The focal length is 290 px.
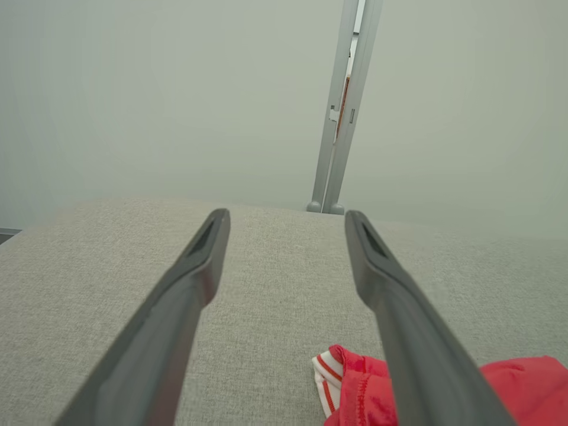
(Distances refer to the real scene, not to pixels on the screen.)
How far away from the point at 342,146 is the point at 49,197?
0.829 m

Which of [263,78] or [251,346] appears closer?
[251,346]

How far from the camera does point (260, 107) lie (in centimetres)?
70.4

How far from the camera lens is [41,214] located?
31.51 inches

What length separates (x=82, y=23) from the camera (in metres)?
0.601

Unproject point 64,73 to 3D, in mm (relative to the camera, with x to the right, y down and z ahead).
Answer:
(-520, -330, 645)

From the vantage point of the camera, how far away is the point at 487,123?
73.3 centimetres

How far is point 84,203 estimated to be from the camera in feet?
1.462

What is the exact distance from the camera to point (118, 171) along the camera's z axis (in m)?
0.761

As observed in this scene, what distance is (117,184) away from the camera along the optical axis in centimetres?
77.9

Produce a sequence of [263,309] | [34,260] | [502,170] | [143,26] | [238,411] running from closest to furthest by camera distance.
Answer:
[238,411]
[263,309]
[34,260]
[143,26]
[502,170]

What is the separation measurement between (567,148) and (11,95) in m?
1.447

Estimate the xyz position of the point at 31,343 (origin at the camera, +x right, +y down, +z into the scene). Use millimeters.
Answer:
(-204, 106, 224)

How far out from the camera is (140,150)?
0.739 metres

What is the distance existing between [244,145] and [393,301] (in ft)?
2.337

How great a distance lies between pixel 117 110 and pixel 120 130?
0.048 m

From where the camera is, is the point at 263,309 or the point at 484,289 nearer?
the point at 263,309

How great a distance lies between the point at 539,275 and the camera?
1.262ft

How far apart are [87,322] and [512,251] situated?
1.815 feet

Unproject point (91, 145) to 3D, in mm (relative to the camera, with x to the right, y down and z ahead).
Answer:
(-500, -176, 725)

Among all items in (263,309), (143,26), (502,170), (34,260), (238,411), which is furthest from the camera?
(502,170)

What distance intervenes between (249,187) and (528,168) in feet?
2.533
